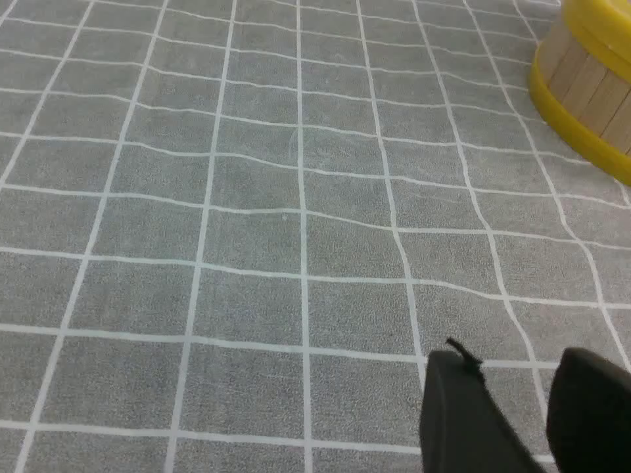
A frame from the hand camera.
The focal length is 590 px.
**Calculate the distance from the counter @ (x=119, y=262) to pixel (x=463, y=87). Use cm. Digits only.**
27.4

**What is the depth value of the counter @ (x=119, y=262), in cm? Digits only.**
25.5

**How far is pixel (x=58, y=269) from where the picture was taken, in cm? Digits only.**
24.6

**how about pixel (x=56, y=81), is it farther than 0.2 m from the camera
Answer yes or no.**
Yes.

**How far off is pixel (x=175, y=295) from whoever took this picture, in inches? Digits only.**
9.8

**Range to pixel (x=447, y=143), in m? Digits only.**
0.368

